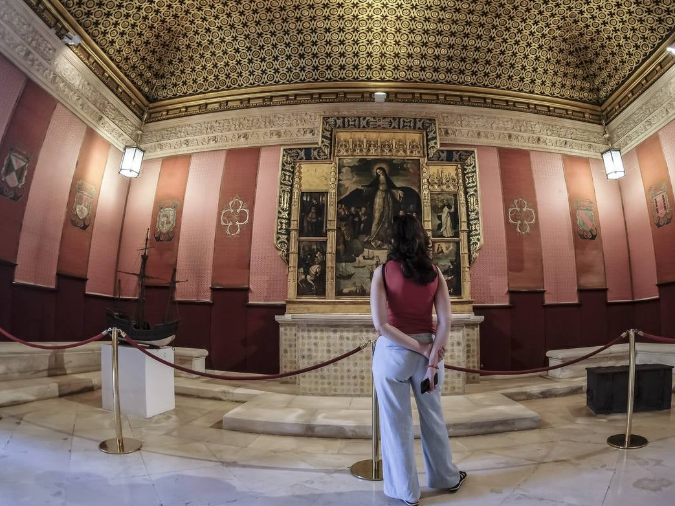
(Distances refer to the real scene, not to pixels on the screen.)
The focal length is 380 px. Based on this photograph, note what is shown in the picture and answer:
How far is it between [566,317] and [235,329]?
21.6ft

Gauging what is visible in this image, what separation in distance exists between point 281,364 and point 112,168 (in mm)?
5255

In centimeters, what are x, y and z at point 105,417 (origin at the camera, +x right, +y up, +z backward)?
(-276, -198, -468)

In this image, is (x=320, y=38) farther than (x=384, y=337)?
Yes

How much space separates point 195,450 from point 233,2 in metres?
7.02

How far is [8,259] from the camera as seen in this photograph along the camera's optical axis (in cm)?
601

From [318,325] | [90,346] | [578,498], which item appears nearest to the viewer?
[578,498]

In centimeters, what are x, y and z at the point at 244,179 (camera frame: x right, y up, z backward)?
(-188, 149, -801)

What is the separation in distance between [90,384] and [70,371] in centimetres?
80

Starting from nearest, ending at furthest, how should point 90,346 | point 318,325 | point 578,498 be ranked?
point 578,498
point 318,325
point 90,346

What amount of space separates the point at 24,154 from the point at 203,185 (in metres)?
2.75

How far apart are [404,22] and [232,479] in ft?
24.3

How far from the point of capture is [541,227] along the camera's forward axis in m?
7.55

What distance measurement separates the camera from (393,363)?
2.39 meters

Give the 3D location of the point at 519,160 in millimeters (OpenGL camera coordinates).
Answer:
(3859, 1942, -7835)

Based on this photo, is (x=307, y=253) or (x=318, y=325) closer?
(x=318, y=325)

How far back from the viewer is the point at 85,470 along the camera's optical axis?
3.09 meters

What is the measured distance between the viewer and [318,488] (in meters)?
2.73

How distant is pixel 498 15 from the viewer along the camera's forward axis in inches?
265

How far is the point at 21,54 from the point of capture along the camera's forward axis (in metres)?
6.18

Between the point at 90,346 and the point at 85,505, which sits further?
the point at 90,346

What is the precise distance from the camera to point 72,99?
23.5ft

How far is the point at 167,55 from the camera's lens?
308 inches
